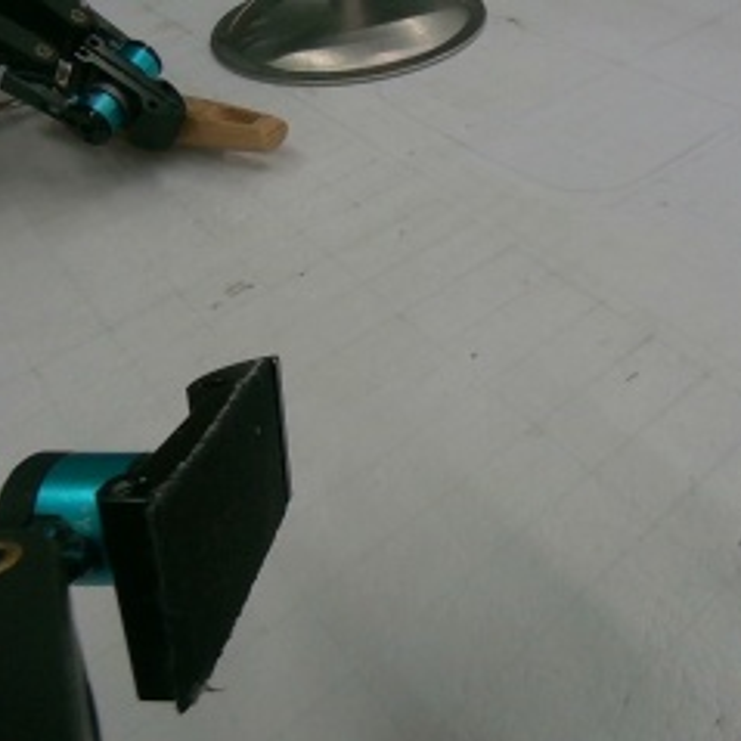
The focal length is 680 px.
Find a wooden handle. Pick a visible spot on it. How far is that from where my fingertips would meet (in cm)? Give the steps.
Where the fingertips would meet: pixel (505, 410), depth ≈ 11.2 cm
Wooden handle: pixel (221, 128), depth ≈ 26.3 cm
Ahead = object depth - fingertip depth = 26.3 - 11.2 = 15.1 cm
Right of the fingertips ≈ -9.9 cm
Down from the fingertips ≈ -10.2 cm
Total distance = √(ahead² + right² + down²) = √(15.1² + (-9.9)² + (-10.2)²) = 20.7 cm
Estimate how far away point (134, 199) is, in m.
0.262
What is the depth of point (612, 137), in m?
0.272
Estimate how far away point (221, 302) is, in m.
0.219
